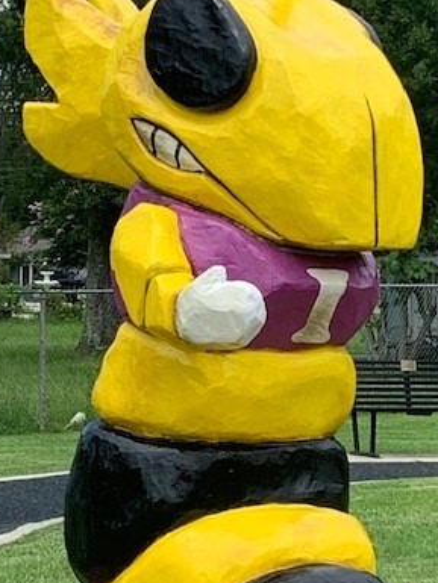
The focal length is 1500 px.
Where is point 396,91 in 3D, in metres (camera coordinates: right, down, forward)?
(0.43, -0.48, 3.64)

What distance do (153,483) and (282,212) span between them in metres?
0.70

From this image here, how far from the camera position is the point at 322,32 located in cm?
361

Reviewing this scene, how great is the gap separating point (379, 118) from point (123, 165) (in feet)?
2.29

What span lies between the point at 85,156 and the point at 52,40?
34cm

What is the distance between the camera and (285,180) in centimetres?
346

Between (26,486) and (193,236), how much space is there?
9171 mm

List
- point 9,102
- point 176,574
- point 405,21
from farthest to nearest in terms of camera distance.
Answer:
point 9,102, point 405,21, point 176,574

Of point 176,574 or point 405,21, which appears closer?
point 176,574

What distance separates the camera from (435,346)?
24857mm

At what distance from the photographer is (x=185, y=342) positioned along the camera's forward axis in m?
3.43

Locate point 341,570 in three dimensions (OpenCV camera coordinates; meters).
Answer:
(0.29, 0.65, 3.48)

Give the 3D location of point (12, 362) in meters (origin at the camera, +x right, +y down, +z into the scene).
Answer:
(-2.37, 0.82, 17.27)

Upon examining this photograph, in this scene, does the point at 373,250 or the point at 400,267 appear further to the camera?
the point at 400,267

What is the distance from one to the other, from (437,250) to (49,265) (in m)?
26.8

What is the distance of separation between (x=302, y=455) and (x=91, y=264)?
26234 mm

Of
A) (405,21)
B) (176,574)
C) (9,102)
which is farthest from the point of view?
(9,102)

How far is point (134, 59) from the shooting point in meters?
3.65

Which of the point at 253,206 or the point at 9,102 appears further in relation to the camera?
the point at 9,102

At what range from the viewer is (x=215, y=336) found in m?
3.36

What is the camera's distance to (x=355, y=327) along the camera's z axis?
142 inches

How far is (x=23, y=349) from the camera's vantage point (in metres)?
18.2

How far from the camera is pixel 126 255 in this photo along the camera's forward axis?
11.5 feet
